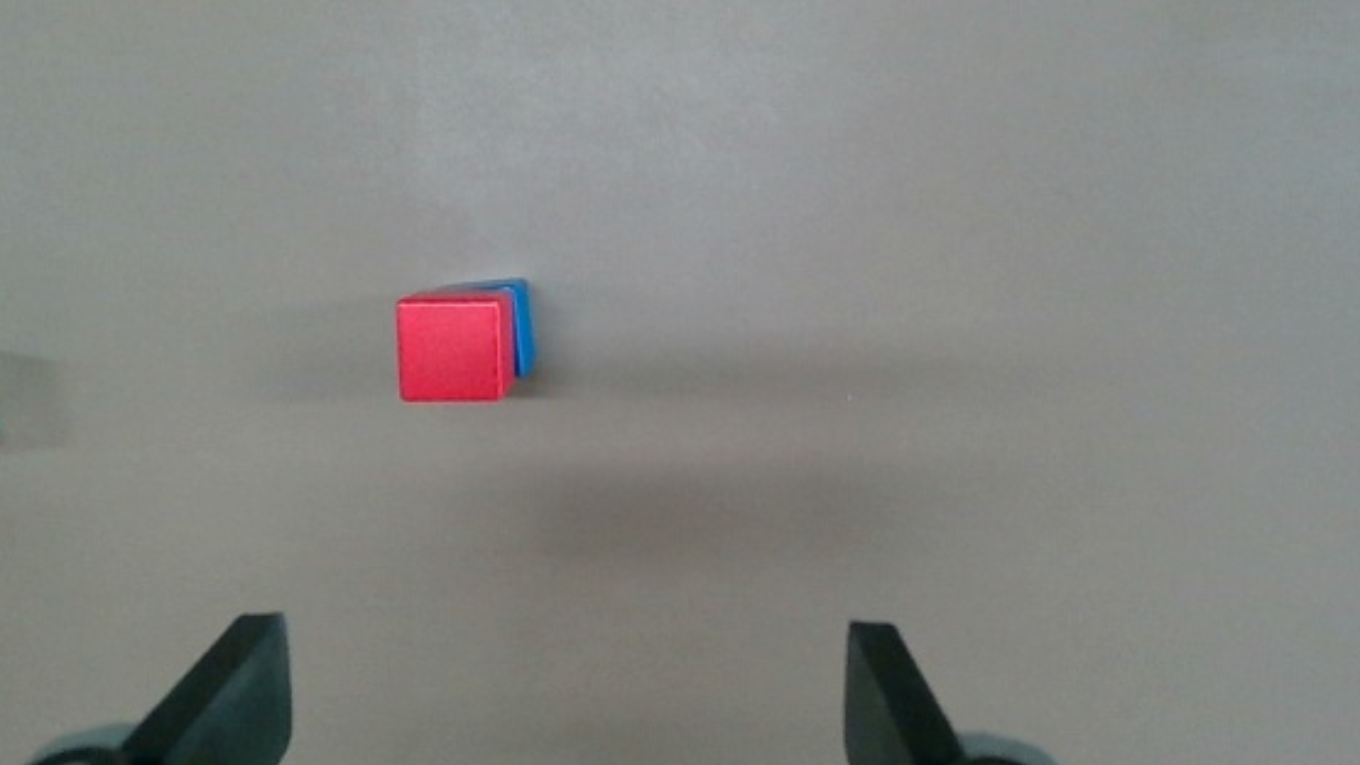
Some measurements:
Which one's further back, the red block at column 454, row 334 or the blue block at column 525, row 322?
the blue block
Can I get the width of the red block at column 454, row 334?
around 5.4cm
